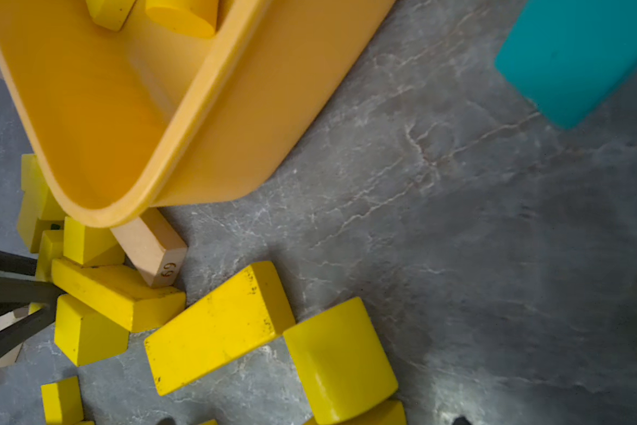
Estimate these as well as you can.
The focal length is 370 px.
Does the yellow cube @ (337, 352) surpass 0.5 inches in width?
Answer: yes
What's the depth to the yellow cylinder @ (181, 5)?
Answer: 6 inches
